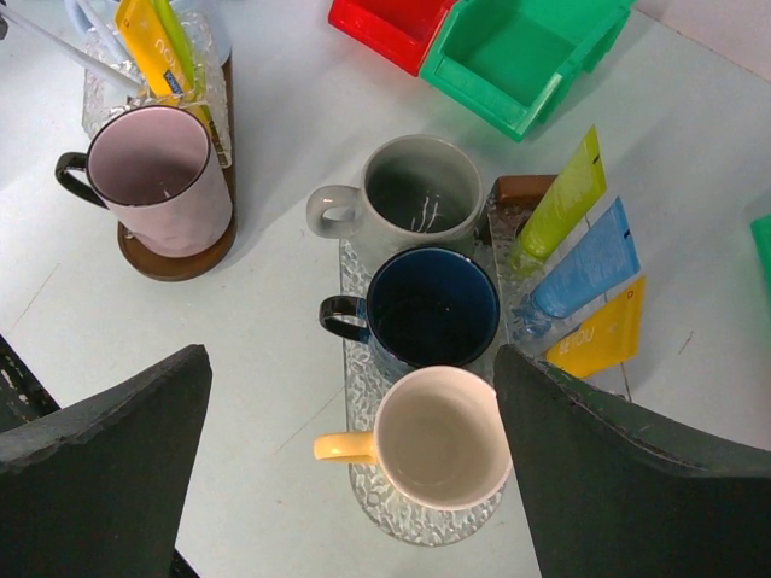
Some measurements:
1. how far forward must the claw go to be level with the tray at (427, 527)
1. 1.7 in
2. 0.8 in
2
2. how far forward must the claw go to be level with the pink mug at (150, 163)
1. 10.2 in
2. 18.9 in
1
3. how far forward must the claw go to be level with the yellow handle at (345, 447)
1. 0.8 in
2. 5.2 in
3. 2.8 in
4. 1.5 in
4
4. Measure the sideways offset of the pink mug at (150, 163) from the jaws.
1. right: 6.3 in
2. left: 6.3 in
2
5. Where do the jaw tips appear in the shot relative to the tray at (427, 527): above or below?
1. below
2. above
2
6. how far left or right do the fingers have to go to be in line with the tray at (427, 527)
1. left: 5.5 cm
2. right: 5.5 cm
2
